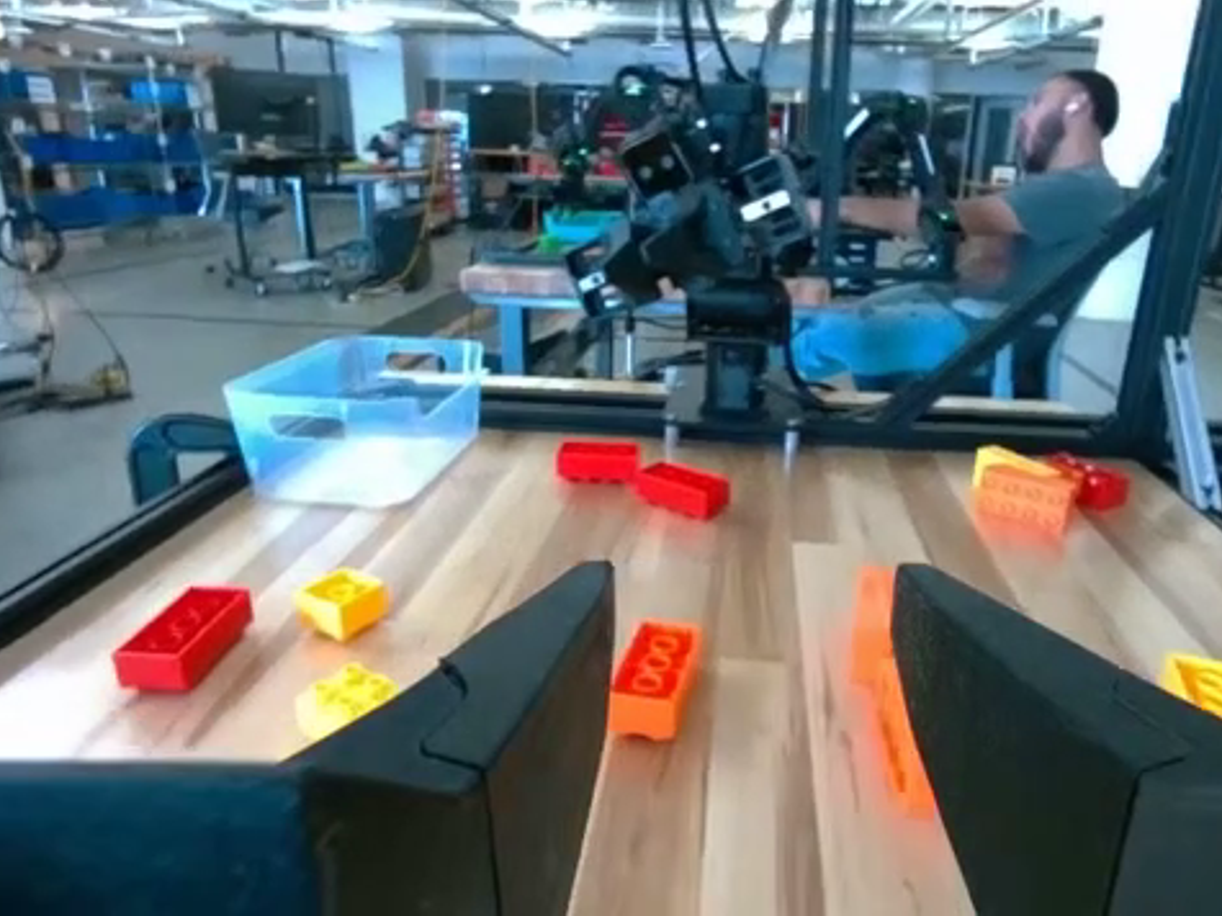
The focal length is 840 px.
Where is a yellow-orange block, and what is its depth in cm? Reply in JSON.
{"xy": [346, 595], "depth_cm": 44.1}
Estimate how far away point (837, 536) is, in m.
0.577
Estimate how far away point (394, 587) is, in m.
0.494
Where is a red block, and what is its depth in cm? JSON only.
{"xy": [181, 644], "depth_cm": 39.5}
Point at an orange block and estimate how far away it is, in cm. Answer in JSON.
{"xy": [654, 675], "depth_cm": 38.4}
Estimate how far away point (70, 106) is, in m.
4.065
